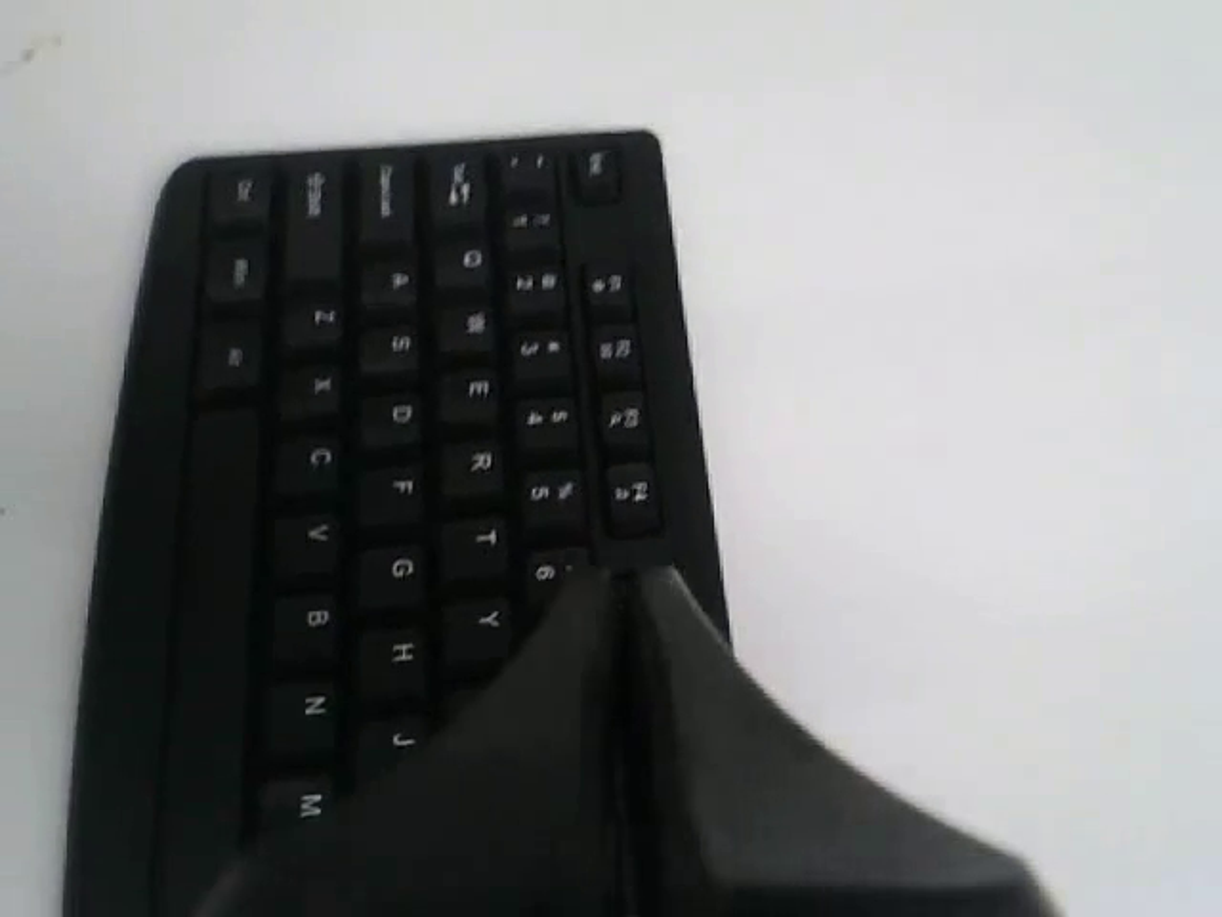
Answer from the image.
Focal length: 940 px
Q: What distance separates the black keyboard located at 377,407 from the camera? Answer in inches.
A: ~9.1 inches
